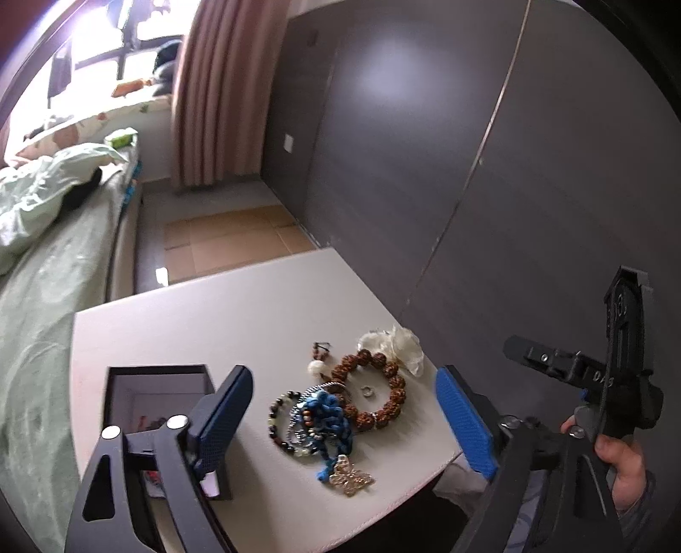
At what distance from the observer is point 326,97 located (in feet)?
2.789

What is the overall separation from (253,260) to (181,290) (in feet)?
2.495

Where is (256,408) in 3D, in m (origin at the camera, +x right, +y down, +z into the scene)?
(-0.086, 0.111, 0.233)

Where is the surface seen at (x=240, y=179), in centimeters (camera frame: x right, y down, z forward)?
(-69.9, -79.1, 156.4)

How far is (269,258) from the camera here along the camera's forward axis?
3.500 ft

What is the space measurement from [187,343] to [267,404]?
11.9cm

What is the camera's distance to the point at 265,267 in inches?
14.80

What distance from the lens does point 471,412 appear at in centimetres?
8.0

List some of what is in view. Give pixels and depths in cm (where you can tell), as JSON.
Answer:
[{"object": "open black box", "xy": [160, 396], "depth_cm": 20.5}, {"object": "brown bead bracelet", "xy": [384, 385]}, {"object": "white bead", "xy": [316, 368], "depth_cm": 26.5}, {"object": "dark bead bracelet", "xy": [282, 429]}, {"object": "gold butterfly pendant", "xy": [351, 479], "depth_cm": 19.6}, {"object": "white table", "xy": [212, 314], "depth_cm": 29.7}]

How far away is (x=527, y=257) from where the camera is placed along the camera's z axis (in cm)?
45.7

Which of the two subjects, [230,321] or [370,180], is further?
[370,180]

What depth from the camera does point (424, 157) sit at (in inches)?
23.88

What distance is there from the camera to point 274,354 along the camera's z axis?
0.282 metres

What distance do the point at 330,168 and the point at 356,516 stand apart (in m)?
1.064

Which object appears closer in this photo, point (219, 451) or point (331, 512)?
point (219, 451)

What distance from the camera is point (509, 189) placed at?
0.450 metres

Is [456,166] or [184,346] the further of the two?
[456,166]

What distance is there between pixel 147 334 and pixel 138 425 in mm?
115
